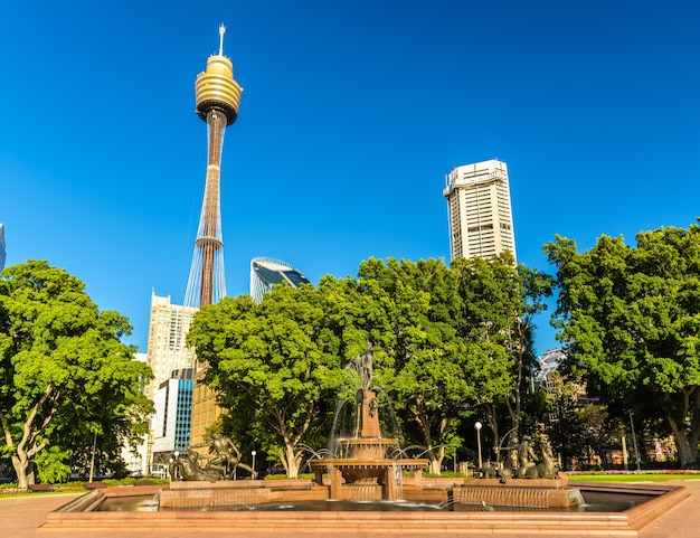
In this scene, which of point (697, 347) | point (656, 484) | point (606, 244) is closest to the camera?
point (656, 484)

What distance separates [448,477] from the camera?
33.2 metres

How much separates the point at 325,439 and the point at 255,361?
8225mm

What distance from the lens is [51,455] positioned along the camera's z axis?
32.5 meters

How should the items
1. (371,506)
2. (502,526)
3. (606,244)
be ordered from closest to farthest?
(502,526) → (371,506) → (606,244)

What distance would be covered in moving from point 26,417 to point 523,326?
30904 millimetres

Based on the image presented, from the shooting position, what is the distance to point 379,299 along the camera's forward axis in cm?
3791

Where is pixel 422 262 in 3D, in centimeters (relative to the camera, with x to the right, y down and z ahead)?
(497, -46, 4084)

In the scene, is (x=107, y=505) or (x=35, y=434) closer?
(x=107, y=505)

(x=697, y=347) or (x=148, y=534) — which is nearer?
(x=148, y=534)

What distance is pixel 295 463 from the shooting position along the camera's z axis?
119ft

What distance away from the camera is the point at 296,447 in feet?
121

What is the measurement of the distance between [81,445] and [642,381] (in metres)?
35.5

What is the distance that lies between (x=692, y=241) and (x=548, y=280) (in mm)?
8917

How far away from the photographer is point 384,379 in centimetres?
3491

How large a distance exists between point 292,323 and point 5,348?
597 inches

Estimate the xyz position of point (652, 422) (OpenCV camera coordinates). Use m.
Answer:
(22.11, 11.20, 43.34)

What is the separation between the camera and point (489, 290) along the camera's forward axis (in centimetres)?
3944

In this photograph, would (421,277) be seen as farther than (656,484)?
Yes

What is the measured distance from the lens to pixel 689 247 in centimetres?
3509

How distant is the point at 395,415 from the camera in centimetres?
3919

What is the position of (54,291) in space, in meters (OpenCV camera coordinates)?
(-16.74, 1.27, 33.56)

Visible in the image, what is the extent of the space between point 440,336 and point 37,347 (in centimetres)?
2320
